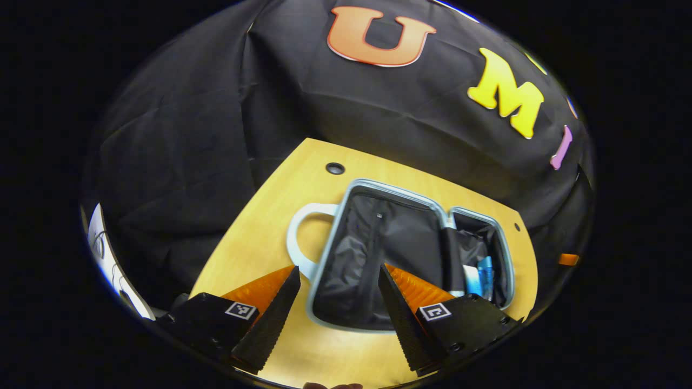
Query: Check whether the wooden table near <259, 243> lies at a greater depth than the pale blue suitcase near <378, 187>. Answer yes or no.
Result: no
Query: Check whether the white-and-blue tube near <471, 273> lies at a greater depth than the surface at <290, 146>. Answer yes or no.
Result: no
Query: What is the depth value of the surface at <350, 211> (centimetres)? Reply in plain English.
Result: The surface at <350, 211> has a depth from the camera of 31 cm.
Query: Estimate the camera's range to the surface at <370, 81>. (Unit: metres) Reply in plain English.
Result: Looking through the camera, the surface at <370, 81> is about 0.38 m away.
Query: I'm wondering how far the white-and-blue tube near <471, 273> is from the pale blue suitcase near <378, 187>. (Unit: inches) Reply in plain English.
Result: The distance of the pale blue suitcase near <378, 187> from the white-and-blue tube near <471, 273> is about 13 in.
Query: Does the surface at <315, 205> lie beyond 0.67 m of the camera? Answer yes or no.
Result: no
